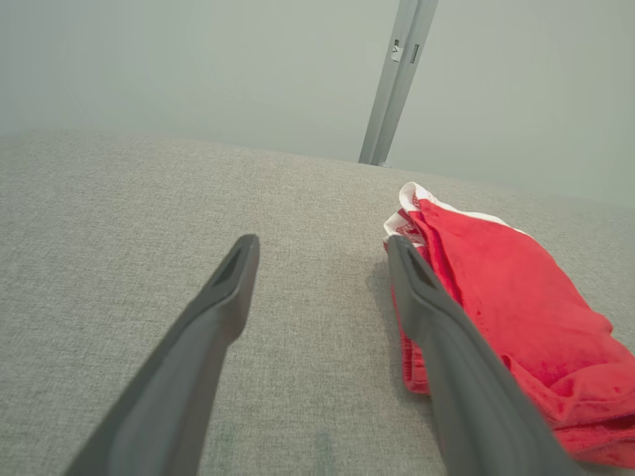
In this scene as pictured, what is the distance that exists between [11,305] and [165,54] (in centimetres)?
51.6

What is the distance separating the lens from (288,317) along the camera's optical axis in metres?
0.203

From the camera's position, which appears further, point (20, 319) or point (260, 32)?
point (260, 32)

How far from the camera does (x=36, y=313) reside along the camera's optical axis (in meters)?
0.173

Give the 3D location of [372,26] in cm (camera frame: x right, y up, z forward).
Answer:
(9.5, 36.2, 53.6)

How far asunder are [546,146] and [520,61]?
21.1cm

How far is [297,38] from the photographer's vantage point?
53.8 centimetres

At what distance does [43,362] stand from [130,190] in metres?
0.158

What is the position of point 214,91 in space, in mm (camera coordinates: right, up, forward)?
(-187, 270, 584)

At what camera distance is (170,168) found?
314 mm

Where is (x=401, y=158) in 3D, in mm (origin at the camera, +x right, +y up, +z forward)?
(184, 175, 703)

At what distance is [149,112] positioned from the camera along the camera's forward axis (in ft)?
1.964

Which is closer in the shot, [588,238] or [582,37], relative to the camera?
[588,238]

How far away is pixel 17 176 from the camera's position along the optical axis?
0.860 feet

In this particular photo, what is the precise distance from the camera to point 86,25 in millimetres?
497

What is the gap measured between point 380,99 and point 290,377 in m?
0.574

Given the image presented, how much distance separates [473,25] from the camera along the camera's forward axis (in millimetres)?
548

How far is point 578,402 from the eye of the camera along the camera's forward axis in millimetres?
149

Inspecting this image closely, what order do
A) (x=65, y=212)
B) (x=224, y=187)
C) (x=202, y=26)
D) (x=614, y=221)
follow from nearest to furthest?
(x=65, y=212) < (x=224, y=187) < (x=614, y=221) < (x=202, y=26)

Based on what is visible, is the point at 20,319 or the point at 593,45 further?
the point at 593,45

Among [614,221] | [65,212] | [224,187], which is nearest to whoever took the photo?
[65,212]

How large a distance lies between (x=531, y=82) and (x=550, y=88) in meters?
0.045
